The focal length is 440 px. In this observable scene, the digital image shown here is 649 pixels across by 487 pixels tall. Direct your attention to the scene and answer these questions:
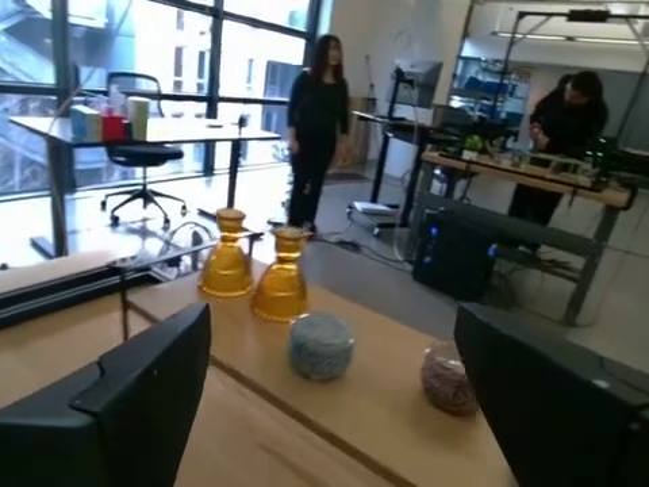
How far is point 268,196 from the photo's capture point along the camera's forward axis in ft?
14.57

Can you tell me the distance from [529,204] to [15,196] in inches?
154.12

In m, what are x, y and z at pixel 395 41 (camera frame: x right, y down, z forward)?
(0.837, -2.400, 5.229)

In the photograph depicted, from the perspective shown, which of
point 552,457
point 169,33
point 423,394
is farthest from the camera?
point 169,33

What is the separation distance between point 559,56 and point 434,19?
1.55 metres

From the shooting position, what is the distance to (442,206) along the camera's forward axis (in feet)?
10.40

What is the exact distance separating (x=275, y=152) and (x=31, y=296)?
14.868 feet

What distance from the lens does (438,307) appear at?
9.347 feet

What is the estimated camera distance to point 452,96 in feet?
15.11

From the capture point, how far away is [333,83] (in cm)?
298.3

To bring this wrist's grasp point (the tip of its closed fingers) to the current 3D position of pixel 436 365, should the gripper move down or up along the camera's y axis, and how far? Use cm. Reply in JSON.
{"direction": "down", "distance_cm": 8.5}

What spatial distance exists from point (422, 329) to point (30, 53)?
11.545 ft

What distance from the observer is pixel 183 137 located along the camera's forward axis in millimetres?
2728

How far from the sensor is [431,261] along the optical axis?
10.300 ft

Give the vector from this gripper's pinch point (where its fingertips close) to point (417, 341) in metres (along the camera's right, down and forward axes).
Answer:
(0.096, 0.088, 0.371)

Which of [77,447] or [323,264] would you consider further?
[323,264]

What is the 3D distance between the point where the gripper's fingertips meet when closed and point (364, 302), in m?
2.68

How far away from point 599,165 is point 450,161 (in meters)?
0.90

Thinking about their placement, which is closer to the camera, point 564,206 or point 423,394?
point 423,394

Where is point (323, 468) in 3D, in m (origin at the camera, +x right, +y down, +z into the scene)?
(-0.001, 0.249, 0.481)

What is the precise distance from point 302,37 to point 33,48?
9.673 ft

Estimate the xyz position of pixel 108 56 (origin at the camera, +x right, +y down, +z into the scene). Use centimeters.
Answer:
(-186.9, -162.4, 366.8)

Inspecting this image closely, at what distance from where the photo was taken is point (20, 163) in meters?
3.34

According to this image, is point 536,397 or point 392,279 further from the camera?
point 392,279

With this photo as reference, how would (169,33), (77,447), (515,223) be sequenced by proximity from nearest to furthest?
(77,447)
(515,223)
(169,33)

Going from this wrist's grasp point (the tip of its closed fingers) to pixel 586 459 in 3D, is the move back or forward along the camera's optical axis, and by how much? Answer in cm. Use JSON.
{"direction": "back", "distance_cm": 4.2}

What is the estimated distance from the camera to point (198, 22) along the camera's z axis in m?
4.22
